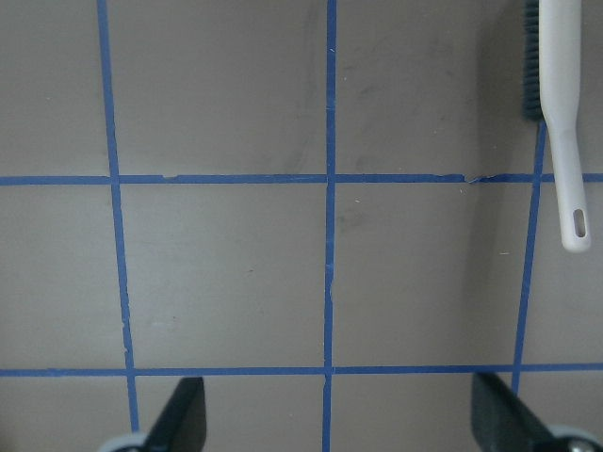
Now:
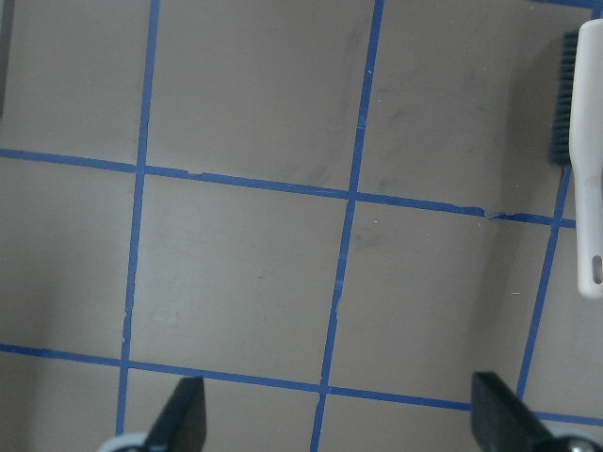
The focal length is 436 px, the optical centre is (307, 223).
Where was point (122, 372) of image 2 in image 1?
[130, 380]
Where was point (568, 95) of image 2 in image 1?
[535, 49]
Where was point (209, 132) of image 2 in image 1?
[178, 133]
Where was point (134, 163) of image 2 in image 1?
[107, 174]
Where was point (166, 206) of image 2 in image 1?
[146, 214]
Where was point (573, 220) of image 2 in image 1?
[552, 175]
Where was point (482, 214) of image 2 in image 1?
[463, 180]
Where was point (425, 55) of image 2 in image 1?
[386, 25]
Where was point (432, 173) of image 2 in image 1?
[408, 145]
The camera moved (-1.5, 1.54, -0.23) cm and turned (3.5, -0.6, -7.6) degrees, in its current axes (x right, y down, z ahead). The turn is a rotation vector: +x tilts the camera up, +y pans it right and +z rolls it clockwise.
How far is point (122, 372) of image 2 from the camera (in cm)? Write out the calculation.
In image 1: (130, 380)
Lens distortion: small
Without the rotation = (130, 380) rotated by (-3.5, 0.6, 7.6) degrees = (110, 385)
Parallax in y = 385 - 372 = 13 px
Pixels from centre = 385 - 223 = 162 px
Depth = (focal length * move down - pixels from centre * move ahead) / parallax = (436 * 1.54 - 162 * (-0.23)) / 13 = (671.44 - (-37.26)) / 13 = 708.7 / 13 = 54.5 cm
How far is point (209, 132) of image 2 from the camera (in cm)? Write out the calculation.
In image 1: (178, 133)
Lens distortion: small
Without the rotation = (178, 133) rotated by (-3.5, 0.6, 7.6) degrees = (195, 145)
Parallax in x = 195 - 209 = -14 px
Pixels from centre = 195 - 307 = -112 px
Depth = (focal length * move right - pixels from centre * move ahead) / parallax = (436 * (-1.5) - (-112) * (-0.23)) / (-14) = (-654 - 25.76) / (-14) = -679.76 / (-14) = 48.6 cm
